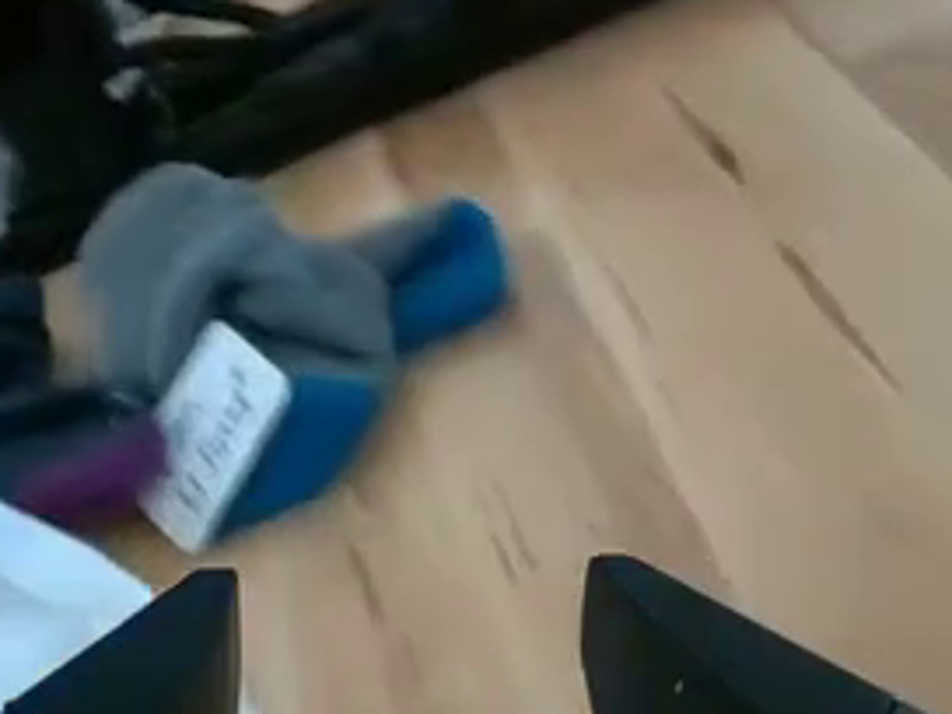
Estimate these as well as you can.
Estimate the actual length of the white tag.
49 mm
